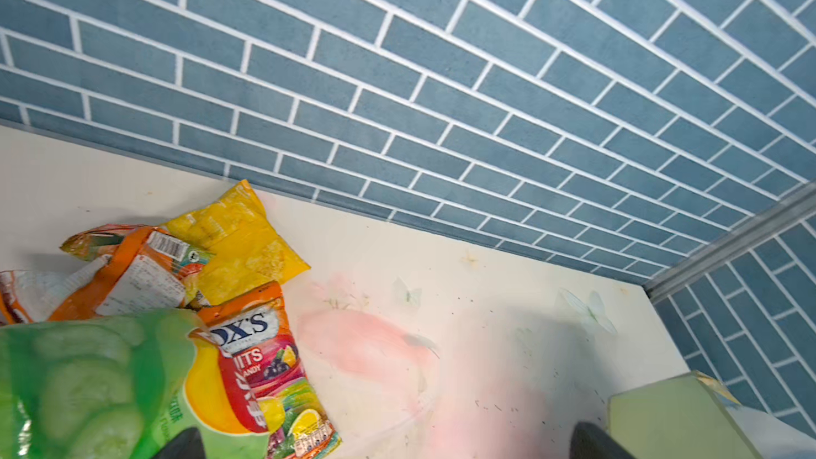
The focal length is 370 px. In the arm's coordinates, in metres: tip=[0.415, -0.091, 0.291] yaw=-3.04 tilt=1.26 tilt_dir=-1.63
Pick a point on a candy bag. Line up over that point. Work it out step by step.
Candy bag: pixel (250, 323)
Going straight down, the gripper lands: below the picture
Offset right in the picture ≈ -0.018 m
Offset up in the picture ≈ 0.153 m
Picture right, in the arm's axes = (cos(yaw), sin(yaw)) = (cos(-3.04), sin(-3.04)) = (-0.995, -0.101)
Picture up, in the arm's axes = (-sin(yaw), cos(yaw)) = (0.101, -0.995)
Move = offset right × picture right + offset up × picture up = -0.018 × (-0.995, -0.101) + 0.153 × (0.101, -0.995) = (0.033, -0.150) m
Target = tip + move = (0.415, -0.091) + (0.033, -0.150) = (0.448, -0.241) m
Distance to move = √(0.033² + (-0.150)²) = 0.154 m
Lined up already (within 0.02 m)? 0.154 ≥ 0.02, so no
